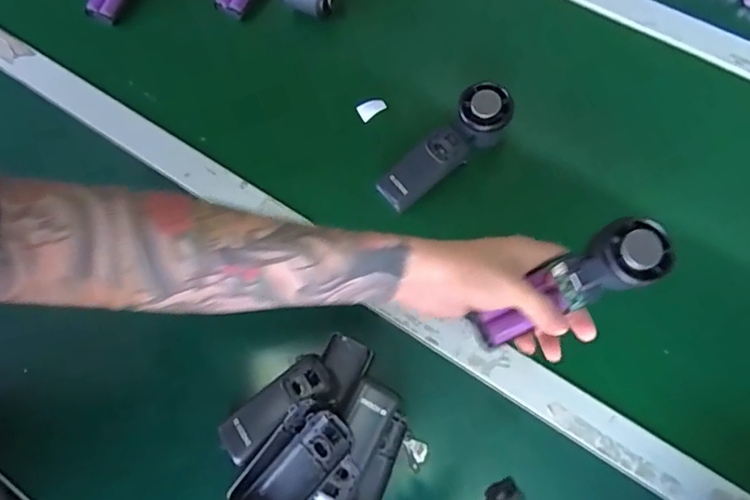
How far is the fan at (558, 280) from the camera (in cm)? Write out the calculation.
Edges: (470, 321), (668, 238)
True span ≈ 17.3 cm
Apparent span = √((668 - 470)² + (321 - 238)²) = 215 px
Focal length ≈ 570 px
Depth = focal length × true span / apparent span = 570 × 17.3 / 215 = 45.9 cm
